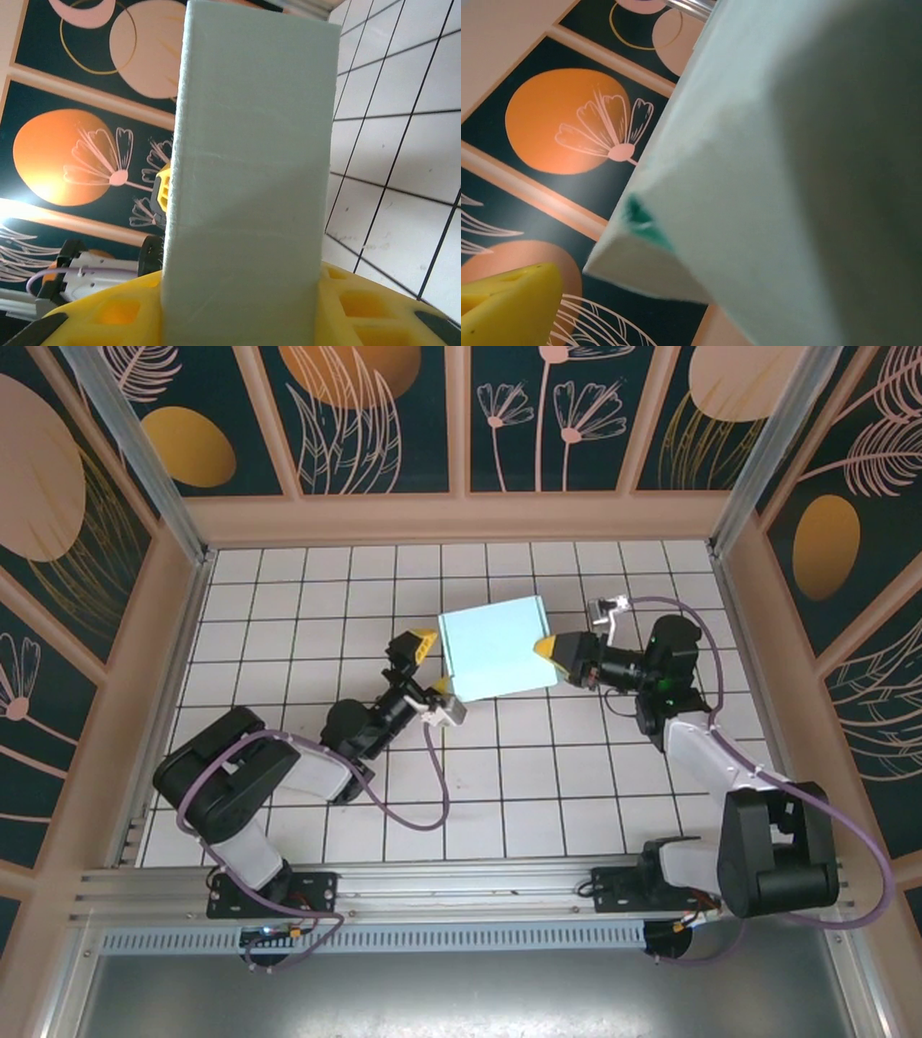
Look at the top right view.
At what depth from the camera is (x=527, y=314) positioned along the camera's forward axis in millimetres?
76

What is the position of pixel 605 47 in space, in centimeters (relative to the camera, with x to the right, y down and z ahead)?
(-20.6, -30.8, 69.0)

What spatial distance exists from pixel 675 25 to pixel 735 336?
727 mm

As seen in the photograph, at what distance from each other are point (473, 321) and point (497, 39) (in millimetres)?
807

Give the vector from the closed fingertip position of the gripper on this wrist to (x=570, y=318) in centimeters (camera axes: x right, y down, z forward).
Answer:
(-20.9, 21.7, 39.9)

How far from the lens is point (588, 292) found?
51.0 centimetres

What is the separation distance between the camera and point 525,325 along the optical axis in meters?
0.076

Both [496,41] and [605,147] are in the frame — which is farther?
[496,41]

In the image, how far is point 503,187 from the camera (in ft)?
1.820

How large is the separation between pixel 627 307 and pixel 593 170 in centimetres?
27.3

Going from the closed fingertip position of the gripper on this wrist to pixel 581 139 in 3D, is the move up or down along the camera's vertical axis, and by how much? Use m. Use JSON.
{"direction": "up", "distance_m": 0.109}

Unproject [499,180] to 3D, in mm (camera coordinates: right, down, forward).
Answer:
(-376, 10, 559)

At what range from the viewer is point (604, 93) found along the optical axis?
64.8cm

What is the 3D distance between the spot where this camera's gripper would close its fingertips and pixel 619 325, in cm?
48.3

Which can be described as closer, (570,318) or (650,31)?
(570,318)

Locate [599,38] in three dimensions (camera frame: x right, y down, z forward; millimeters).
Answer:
(-225, -337, 697)

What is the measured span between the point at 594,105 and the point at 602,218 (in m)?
0.256

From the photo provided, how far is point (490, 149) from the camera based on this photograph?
1.893ft

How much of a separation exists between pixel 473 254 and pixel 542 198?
0.148 metres

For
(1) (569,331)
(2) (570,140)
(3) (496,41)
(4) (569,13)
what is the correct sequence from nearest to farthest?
(1) (569,331) → (2) (570,140) → (3) (496,41) → (4) (569,13)

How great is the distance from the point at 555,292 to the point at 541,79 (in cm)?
67.5

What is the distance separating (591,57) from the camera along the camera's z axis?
677 millimetres

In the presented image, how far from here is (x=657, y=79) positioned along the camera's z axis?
0.675 metres

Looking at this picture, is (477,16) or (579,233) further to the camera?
(477,16)

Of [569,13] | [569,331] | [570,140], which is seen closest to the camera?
[569,331]

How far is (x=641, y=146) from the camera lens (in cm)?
61.5
